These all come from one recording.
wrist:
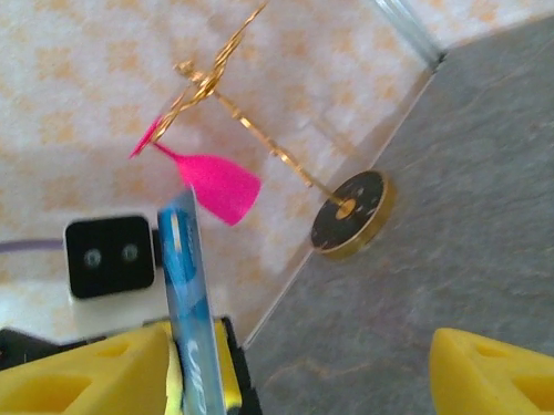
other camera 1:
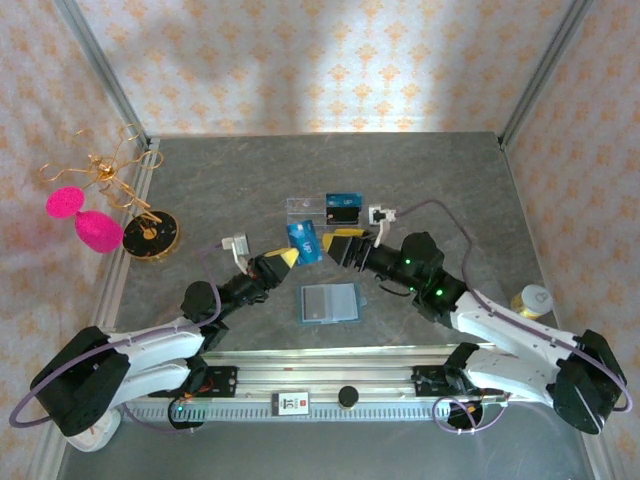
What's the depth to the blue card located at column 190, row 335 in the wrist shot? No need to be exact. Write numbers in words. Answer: fourteen centimetres
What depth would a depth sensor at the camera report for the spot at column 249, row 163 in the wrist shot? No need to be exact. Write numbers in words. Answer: seventy-four centimetres
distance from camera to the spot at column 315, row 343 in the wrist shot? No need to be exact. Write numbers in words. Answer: fifty-four centimetres
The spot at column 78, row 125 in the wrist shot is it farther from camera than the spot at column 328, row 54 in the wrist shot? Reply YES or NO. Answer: NO
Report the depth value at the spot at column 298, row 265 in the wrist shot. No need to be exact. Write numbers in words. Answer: seventy-two centimetres
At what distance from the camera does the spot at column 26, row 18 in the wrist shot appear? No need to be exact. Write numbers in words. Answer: sixty centimetres
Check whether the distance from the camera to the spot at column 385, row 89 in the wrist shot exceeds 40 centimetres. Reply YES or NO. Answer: YES
